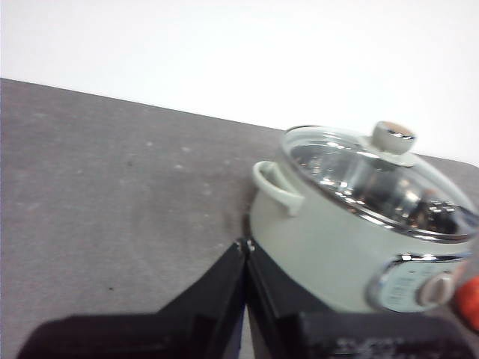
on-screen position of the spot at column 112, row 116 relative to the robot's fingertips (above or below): above
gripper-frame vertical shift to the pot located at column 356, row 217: down by 7 centimetres
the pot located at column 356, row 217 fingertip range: 20 centimetres
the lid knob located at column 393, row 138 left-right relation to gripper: right
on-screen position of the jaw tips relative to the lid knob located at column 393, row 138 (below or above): below
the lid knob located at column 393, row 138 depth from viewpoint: 36 centimetres
